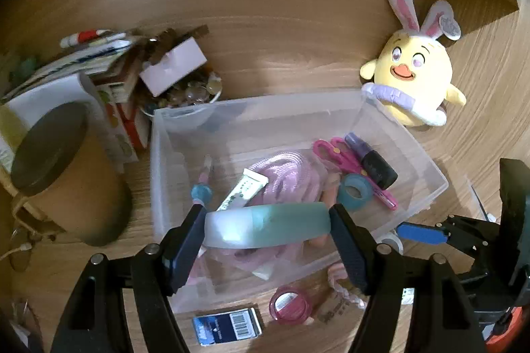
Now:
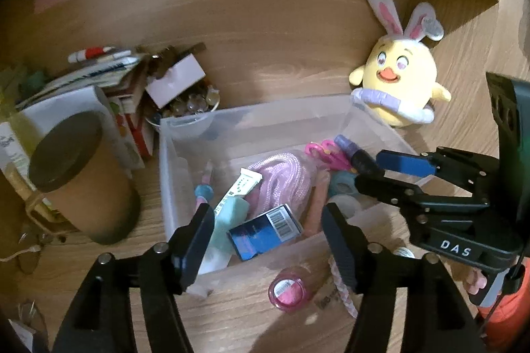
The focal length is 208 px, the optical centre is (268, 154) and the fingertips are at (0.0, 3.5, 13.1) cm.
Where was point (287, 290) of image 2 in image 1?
[289, 304]
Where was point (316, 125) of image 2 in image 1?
[326, 121]
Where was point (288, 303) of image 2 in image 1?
[289, 318]
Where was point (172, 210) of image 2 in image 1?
[164, 210]
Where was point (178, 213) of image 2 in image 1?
[172, 212]
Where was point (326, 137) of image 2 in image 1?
[336, 134]
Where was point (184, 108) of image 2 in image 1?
[182, 97]
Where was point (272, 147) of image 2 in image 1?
[277, 142]
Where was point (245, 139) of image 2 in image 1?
[248, 133]
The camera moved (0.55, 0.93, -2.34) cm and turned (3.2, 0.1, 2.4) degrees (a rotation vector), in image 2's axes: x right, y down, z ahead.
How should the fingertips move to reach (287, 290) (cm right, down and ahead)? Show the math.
In image 1: (289, 304)
Lens distortion: too large to triangulate
Depth by eye ≈ 15.1 cm
Right of the camera ≈ 1.6 cm
Down from the camera ≈ 11.7 cm
From the fingertips = (right, down, depth) - fingertips = (1.6, 11.7, 15.1) - (0.0, 3.5, 13.1) = (1.6, 8.2, 2.0) cm
If I closed now, would that point be between the fingertips? no
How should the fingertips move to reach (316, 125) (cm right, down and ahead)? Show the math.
In image 1: (326, 121)
Lens distortion: small
Corrected for the turn = (326, 121) rotated by (-3.2, -0.1, -2.4) degrees = (324, 130)
Disparity in x = 324 - 316 = 8 px, too small to triangulate
Depth by eye ≈ 28.4 cm
Right of the camera ≈ 6.7 cm
Down from the camera ≈ -4.1 cm
From the fingertips = (right, down, depth) - fingertips = (6.7, -4.1, 28.4) - (0.0, 3.5, 13.1) = (6.7, -7.6, 15.3) cm
If I closed now, would that point be between the fingertips? no
